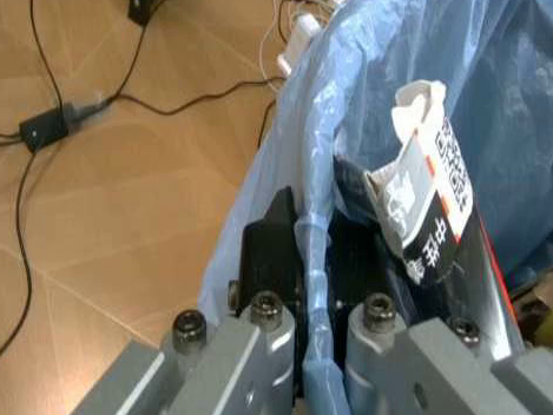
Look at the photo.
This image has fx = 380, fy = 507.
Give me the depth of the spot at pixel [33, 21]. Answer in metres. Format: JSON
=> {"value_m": 1.049}
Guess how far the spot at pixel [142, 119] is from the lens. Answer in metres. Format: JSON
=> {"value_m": 1.058}
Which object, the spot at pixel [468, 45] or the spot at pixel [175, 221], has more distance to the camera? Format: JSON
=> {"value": "spot at pixel [175, 221]"}
